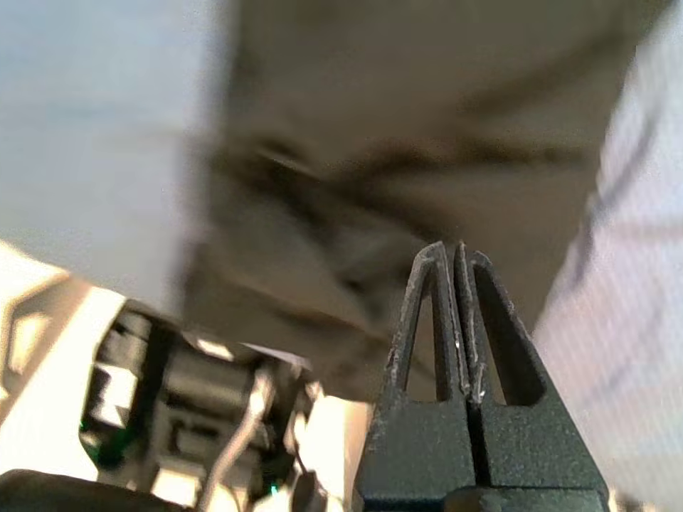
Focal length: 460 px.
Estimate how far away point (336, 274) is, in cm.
23.6
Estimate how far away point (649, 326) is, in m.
0.297
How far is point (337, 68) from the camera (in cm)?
21.2
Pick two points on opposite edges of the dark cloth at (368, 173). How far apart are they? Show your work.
Physical size ≈ 20.9 cm
Edge pixels: (219, 146), (580, 213)
Size in the image = √((580 - 219)² + (213 - 146)²) = 367 px
